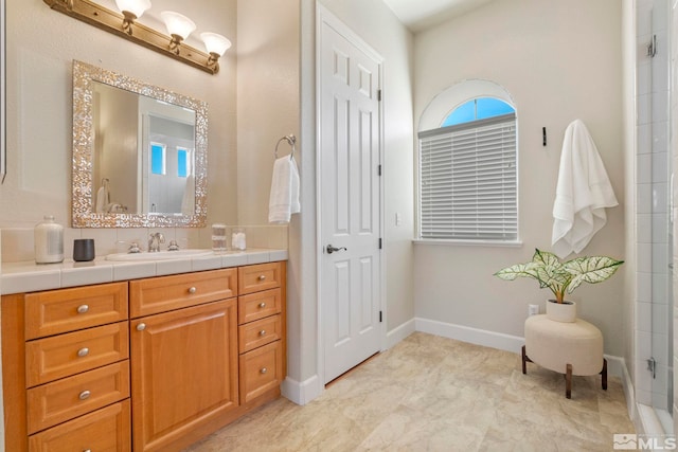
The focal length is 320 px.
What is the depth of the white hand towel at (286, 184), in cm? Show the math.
Edge pixels: (286, 155), (284, 223)
Actual span ≈ 39.7 cm
Span in pixels = √((286 − 284)² + (223 − 155)²) = 68 px
Depth = focal length × actual span ÷ span in pixels = 320 × 39.7 ÷ 68 = 186.8 cm
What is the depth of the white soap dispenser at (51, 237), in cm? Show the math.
Edge pixels: (47, 216), (47, 264)
Actual span ≈ 21.0 cm
Span in pixels = 264 − 216 = 48 px
Depth = focal length × actual span ÷ span in pixels = 320 × 21.0 ÷ 48 = 140.0 cm
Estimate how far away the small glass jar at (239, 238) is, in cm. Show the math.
Edge pixels: (238, 226), (238, 250)
Actual span ≈ 15.1 cm
Span in pixels = 250 − 226 = 24 px
Depth = focal length × actual span ÷ span in pixels = 320 × 15.1 ÷ 24 = 201.3 cm
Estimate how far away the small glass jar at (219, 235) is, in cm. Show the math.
Edge pixels: (218, 223), (218, 250)
Actual span ≈ 17.0 cm
Span in pixels = 250 − 223 = 27 px
Depth = focal length × actual span ÷ span in pixels = 320 × 17.0 ÷ 27 = 201.5 cm
